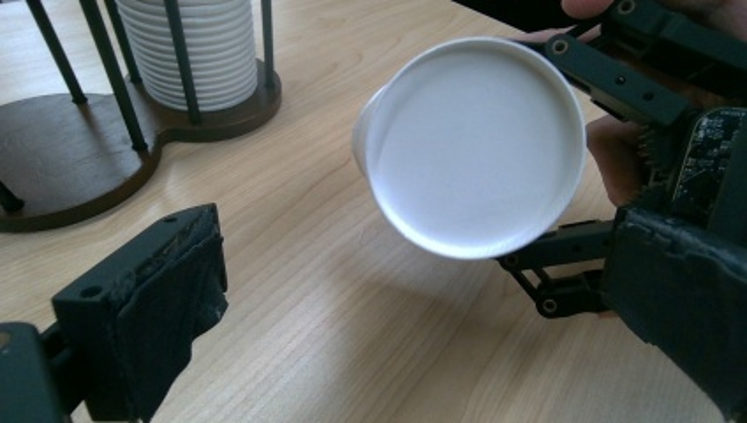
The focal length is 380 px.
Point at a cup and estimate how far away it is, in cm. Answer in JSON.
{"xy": [471, 136], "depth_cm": 10.4}
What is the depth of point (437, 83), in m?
0.103
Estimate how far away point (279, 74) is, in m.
0.316
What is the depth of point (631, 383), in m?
0.179
